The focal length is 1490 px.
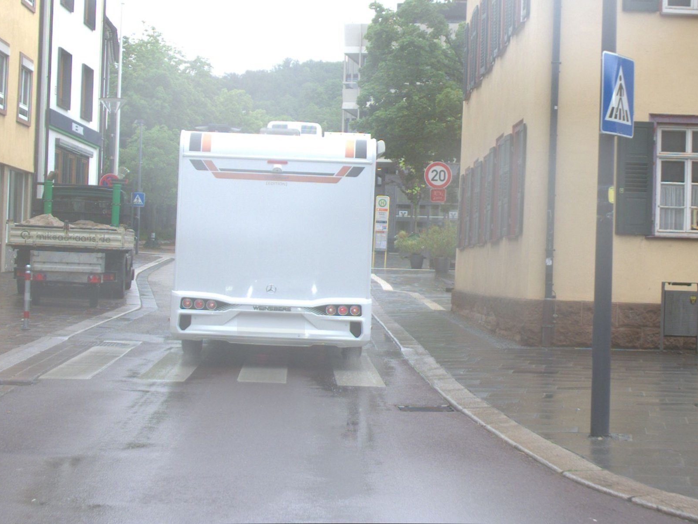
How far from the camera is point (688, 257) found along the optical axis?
2034 cm

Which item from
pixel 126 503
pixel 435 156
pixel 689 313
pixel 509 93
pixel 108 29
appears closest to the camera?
pixel 126 503

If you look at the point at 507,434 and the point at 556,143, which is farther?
the point at 556,143

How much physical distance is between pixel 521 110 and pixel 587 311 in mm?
4331

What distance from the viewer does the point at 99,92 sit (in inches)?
2018

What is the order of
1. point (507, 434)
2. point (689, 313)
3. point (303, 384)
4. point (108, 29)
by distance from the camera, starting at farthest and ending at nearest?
point (108, 29), point (689, 313), point (303, 384), point (507, 434)

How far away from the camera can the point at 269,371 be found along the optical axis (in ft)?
53.4

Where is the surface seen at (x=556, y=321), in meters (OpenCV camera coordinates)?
(2.80, 0.80, 20.26)

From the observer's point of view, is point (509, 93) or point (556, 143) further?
point (509, 93)

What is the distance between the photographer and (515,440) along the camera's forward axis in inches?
442

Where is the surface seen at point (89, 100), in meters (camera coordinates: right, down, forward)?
(-8.47, -5.24, 48.75)

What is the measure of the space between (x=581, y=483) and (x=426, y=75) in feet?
93.5

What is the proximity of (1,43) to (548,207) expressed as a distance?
21896mm

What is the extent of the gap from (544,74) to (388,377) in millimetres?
6642

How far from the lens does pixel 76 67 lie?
4770 cm

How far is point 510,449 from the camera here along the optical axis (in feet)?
35.2

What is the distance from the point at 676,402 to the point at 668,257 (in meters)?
1.95

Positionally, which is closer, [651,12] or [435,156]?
[651,12]

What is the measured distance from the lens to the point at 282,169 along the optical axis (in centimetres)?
1634

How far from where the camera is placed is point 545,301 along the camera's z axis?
20.3 meters

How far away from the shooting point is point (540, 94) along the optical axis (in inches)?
836

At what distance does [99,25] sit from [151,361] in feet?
115

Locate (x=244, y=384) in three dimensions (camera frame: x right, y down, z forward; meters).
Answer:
(-1.06, 1.24, 15.16)
